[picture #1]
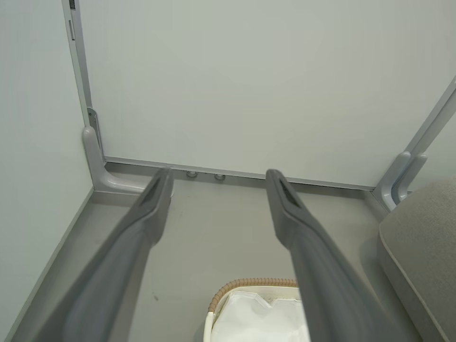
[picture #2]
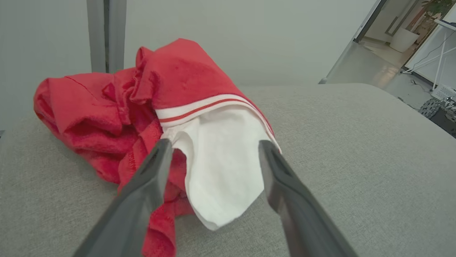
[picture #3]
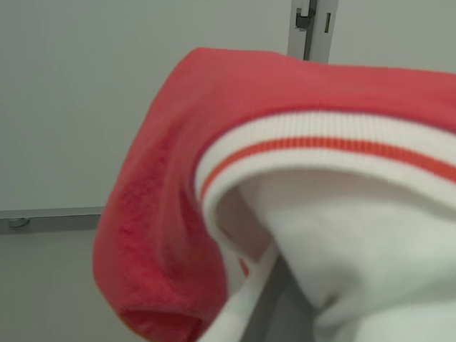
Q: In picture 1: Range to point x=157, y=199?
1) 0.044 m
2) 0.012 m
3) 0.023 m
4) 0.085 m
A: 4) 0.085 m
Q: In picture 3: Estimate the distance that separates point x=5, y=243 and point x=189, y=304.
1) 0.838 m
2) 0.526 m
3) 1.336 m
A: 1) 0.838 m
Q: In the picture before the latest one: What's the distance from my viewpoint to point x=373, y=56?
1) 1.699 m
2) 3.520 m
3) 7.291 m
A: 2) 3.520 m
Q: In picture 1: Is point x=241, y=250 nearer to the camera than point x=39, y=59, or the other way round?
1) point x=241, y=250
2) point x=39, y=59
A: 2) point x=39, y=59
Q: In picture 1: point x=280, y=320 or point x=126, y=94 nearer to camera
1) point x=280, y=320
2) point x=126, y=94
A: 1) point x=280, y=320
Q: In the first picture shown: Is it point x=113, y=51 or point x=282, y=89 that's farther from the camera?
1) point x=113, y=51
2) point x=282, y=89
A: 2) point x=282, y=89
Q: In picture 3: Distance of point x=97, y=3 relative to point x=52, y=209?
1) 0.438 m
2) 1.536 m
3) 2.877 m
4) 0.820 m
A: 1) 0.438 m
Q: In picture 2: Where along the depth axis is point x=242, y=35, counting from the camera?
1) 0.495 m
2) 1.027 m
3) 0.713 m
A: 3) 0.713 m
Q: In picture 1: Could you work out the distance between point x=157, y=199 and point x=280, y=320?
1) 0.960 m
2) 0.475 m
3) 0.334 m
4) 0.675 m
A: 2) 0.475 m
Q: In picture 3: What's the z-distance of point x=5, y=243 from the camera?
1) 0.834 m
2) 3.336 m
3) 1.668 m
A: 1) 0.834 m
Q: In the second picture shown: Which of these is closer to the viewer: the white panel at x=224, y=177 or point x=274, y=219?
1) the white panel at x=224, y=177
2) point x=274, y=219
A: 1) the white panel at x=224, y=177
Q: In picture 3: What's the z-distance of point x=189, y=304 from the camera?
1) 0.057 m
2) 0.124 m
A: 2) 0.124 m
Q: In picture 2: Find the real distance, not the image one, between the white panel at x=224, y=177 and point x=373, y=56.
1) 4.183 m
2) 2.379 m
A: 1) 4.183 m
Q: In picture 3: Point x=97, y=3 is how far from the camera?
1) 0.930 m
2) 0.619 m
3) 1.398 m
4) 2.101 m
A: 2) 0.619 m
